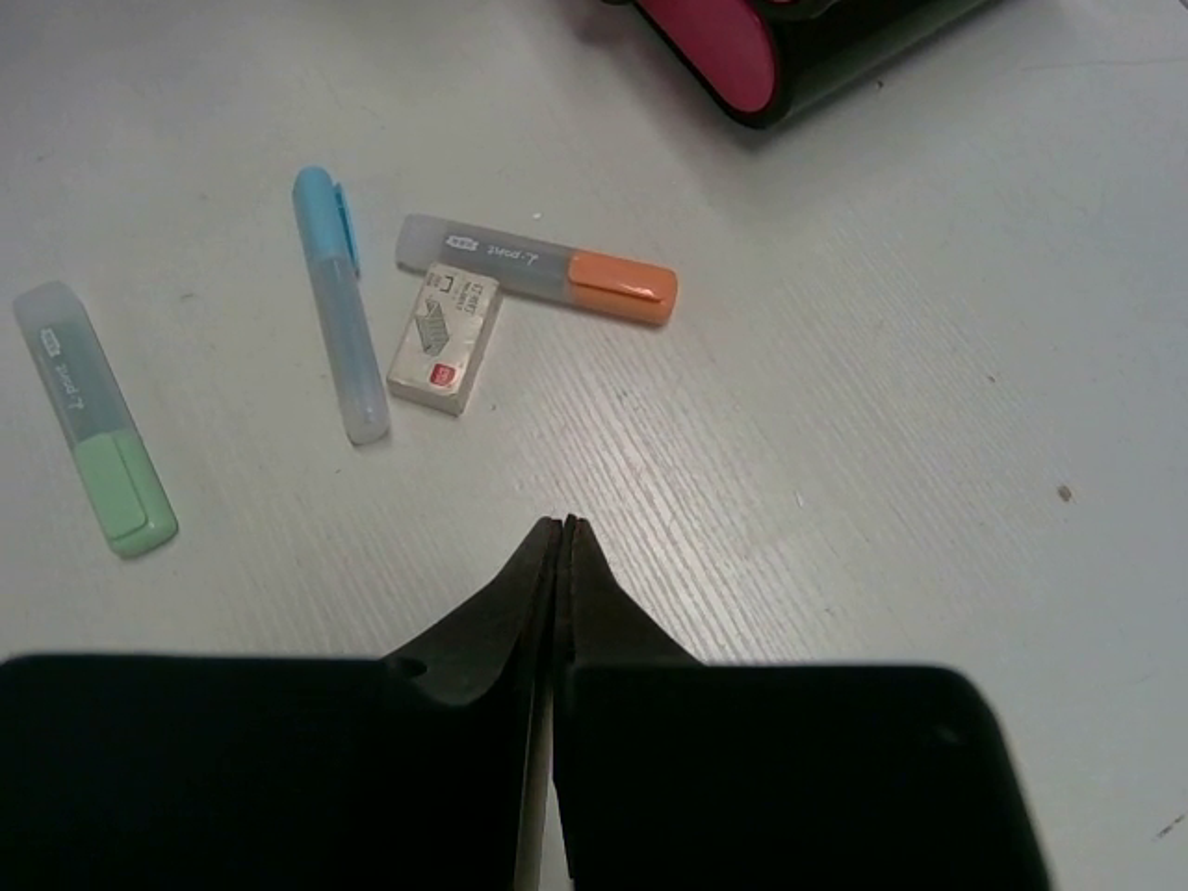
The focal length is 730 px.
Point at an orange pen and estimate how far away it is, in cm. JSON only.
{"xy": [600, 283], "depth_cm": 29.6}
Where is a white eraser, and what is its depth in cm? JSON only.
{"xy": [439, 353], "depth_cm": 28.7}
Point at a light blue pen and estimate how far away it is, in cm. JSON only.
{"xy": [320, 203], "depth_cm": 29.8}
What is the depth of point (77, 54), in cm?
33.4
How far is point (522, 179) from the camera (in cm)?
32.5
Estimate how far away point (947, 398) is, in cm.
30.7
